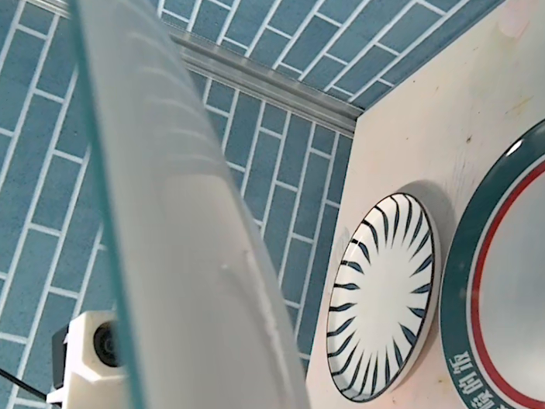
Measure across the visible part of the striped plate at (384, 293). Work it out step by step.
Real size ~ 20.4 cm
Edges: (367, 401), (400, 193)
Apparent size = sqrt((400 - 367)**2 + (401 - 193)**2) = 211 px
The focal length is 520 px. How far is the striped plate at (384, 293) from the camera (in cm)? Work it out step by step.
Depth = focal length * real size / apparent size = 520 * 20.4 / 211 = 50.3 cm
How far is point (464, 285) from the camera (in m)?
0.387
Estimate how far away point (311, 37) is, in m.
0.662
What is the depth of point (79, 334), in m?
0.225
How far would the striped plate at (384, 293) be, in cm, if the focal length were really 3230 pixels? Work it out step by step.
Depth = focal length * real size / apparent size = 3230 * 20.4 / 211 = 312.3 cm
